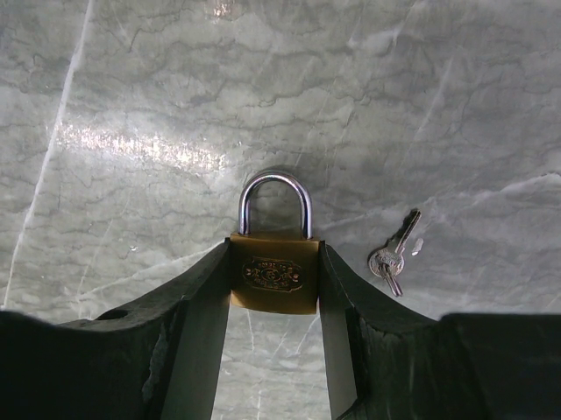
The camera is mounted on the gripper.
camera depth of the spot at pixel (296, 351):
18.1 centimeters
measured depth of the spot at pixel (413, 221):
14.3 centimeters
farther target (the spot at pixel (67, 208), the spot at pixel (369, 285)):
the spot at pixel (67, 208)
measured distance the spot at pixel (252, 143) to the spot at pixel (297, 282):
5.8 centimeters
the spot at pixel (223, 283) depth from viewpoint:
11.4 centimeters
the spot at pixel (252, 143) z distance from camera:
13.5 centimeters
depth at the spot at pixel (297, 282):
14.0 centimeters
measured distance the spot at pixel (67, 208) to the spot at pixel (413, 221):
15.3 centimeters
